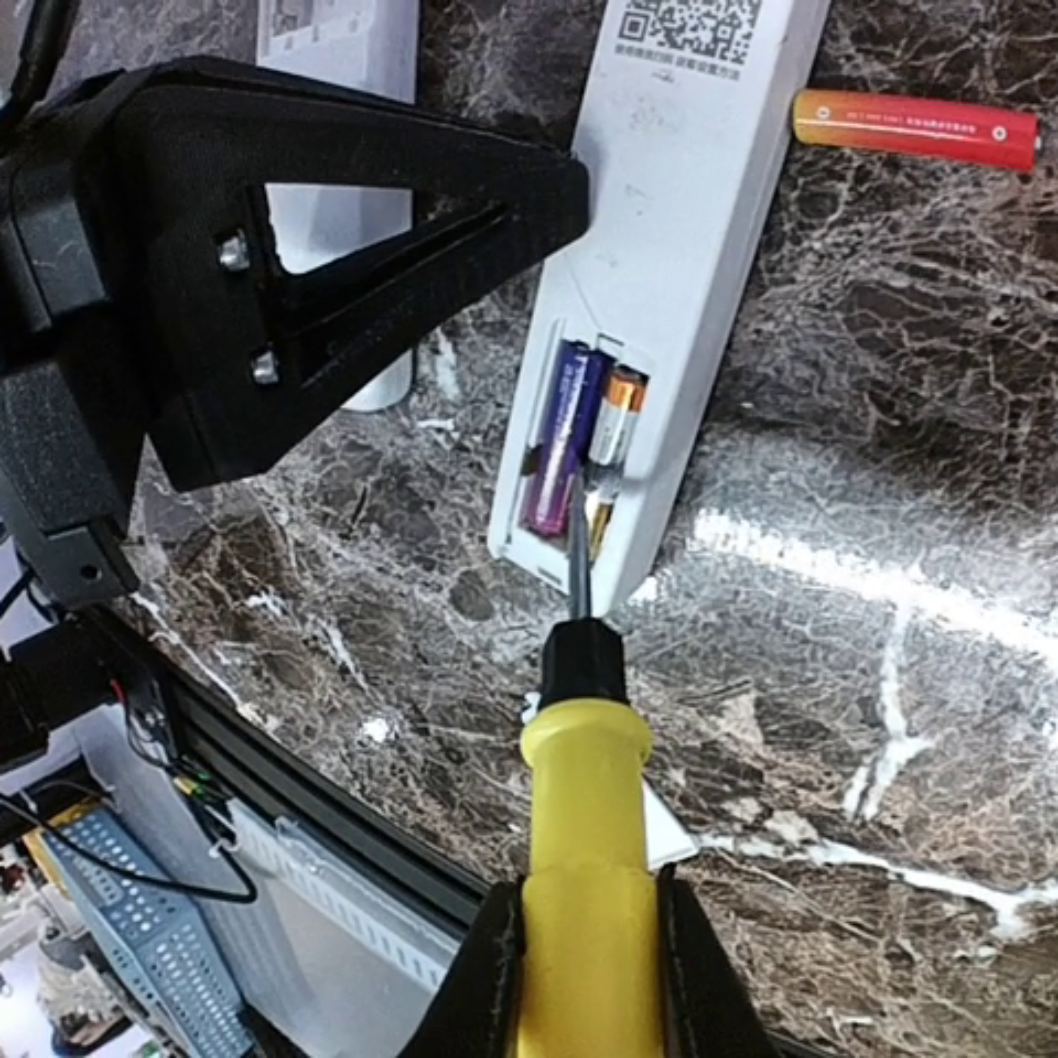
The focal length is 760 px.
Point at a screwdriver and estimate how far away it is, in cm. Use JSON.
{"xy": [589, 891], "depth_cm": 8.2}
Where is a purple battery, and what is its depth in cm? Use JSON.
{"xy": [578, 375], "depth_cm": 14.6}
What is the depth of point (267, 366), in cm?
11.4
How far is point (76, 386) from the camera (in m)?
0.08
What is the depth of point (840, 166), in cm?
12.4
